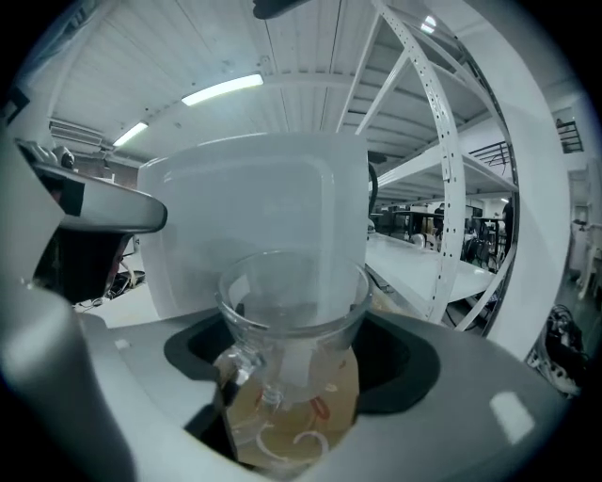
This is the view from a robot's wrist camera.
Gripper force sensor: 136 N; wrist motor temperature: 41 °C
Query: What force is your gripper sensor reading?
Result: My gripper force sensor is reading 136 N.
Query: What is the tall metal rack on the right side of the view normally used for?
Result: It is normally used for storing things on its shelves.
Query: the spot seen at x=255, y=216 further from lens than the surface at x=234, y=123
Result: No.
Query: Say whether the surface at x=175, y=253 sits closer to the lens than the surface at x=288, y=152 does.
Result: No.
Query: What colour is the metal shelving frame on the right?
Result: The metal shelving frame is white.
Query: What is the depth value of the surface at x=214, y=161 (metres)? A rough figure will do.
Result: Approximately 0.12 meters.
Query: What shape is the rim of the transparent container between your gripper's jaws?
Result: The rim is round.
